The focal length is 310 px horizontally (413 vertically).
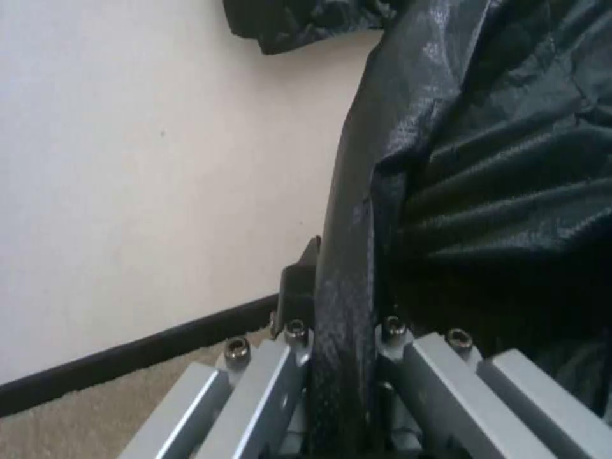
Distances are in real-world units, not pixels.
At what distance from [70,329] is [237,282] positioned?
0.273 meters

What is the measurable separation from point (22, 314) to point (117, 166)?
0.790 ft

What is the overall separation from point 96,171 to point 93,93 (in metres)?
0.081

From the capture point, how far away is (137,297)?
51.7cm

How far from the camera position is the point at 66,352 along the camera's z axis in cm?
51.9

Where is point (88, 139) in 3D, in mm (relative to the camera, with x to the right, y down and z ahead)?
(-275, -88, 385)

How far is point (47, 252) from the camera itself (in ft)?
1.421

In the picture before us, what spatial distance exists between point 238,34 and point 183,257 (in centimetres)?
28.2

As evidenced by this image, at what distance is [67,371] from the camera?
531 mm

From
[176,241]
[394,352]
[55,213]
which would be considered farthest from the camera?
[176,241]

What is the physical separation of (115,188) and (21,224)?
119mm

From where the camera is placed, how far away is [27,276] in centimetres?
43.8

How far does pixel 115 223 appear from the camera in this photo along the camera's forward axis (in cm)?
44.9

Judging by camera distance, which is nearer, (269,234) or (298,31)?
(298,31)

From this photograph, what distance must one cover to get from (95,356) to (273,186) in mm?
385

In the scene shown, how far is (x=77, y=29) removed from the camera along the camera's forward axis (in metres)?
0.329

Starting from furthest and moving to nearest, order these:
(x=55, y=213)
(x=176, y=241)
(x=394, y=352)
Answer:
(x=176, y=241)
(x=55, y=213)
(x=394, y=352)

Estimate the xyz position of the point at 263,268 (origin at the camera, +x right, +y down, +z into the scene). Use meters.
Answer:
(-0.081, 0.049, 0.579)

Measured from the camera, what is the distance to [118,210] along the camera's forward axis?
0.442 m

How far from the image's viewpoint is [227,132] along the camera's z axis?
0.444 meters

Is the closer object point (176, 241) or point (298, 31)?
point (298, 31)

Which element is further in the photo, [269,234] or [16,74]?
[269,234]

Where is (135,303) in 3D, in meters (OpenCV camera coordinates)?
(-0.290, 0.088, 0.520)
